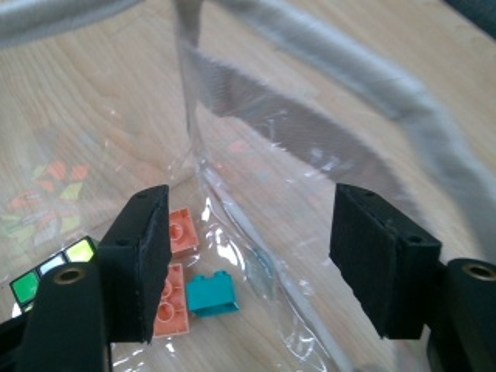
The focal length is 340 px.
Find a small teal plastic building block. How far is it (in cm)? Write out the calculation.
Location: (210, 290)
Edge pixels: (188, 299), (233, 289)
Apparent size = √((233 − 188)² + (299 − 289)²) = 46 px
Real size ≈ 3.1 cm
Distance = focal length × real size ÷ apparent size = 340 × 3.1 ÷ 46 = 22.9 cm
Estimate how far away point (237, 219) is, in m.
0.28
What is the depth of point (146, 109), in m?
0.31
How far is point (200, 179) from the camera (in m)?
0.29
